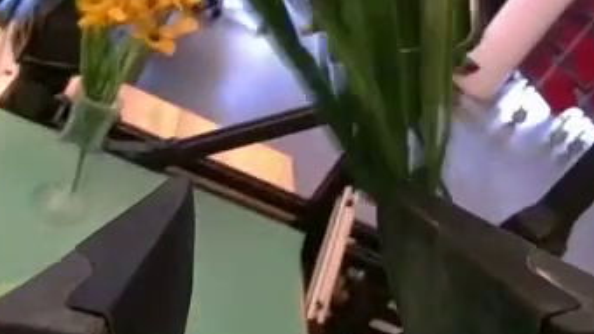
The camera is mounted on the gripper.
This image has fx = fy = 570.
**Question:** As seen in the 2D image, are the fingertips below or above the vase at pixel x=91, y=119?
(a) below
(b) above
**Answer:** (a) below

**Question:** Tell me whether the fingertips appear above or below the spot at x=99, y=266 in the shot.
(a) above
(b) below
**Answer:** (a) above

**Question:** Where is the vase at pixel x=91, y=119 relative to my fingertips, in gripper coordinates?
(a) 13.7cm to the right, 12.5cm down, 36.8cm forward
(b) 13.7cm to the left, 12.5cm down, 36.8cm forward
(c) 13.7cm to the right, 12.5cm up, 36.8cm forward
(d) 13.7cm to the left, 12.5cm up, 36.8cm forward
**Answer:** (b) 13.7cm to the left, 12.5cm down, 36.8cm forward

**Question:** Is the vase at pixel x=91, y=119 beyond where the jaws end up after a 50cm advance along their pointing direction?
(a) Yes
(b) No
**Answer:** (b) No

